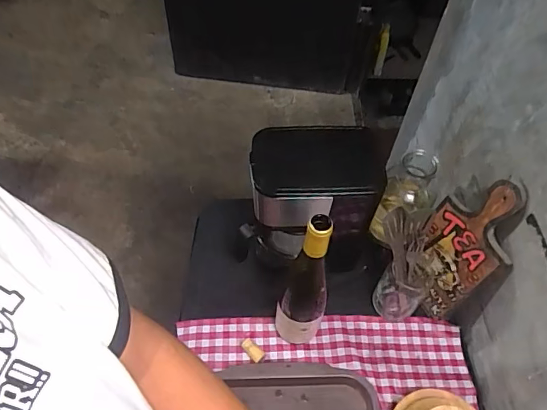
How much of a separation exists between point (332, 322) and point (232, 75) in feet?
5.48

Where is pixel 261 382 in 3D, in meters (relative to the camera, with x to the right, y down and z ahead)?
(-0.019, 0.284, 0.716)

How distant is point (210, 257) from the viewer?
83.8 cm

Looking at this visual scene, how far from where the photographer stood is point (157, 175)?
6.015 feet

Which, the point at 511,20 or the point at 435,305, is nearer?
the point at 511,20

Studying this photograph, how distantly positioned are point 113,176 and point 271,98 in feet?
2.92

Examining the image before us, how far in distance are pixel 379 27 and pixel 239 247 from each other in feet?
6.31

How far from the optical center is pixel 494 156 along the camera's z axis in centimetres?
72.0

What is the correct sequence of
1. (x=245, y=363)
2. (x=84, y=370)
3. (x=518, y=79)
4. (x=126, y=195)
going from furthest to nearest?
(x=126, y=195) > (x=245, y=363) > (x=518, y=79) > (x=84, y=370)

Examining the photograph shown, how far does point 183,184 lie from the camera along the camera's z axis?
1.79m

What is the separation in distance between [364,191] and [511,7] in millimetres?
370

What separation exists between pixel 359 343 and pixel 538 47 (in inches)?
20.94

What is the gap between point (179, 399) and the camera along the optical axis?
1.295ft

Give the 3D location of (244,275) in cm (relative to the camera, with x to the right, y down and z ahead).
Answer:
(-5.2, 12.7, 80.3)

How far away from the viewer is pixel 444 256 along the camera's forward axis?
0.76 metres

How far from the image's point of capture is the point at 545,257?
58.8 centimetres

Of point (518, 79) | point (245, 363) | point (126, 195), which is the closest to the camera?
point (518, 79)

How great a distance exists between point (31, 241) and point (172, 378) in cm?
18.8

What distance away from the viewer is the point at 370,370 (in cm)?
74.0

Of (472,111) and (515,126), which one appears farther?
(472,111)

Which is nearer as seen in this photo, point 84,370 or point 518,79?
point 84,370

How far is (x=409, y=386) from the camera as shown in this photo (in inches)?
28.57

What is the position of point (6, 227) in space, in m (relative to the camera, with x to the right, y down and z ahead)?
(-0.152, 0.013, 0.254)
